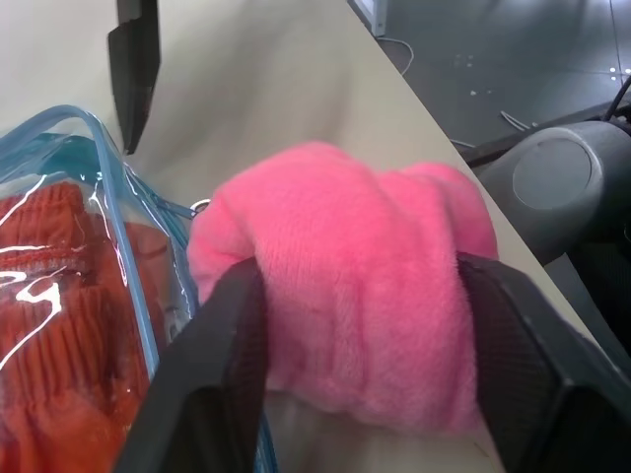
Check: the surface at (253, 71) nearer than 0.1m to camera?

No

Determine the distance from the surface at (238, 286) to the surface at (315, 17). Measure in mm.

230mm

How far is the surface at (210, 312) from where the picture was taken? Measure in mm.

69mm

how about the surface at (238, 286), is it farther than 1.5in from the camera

Yes

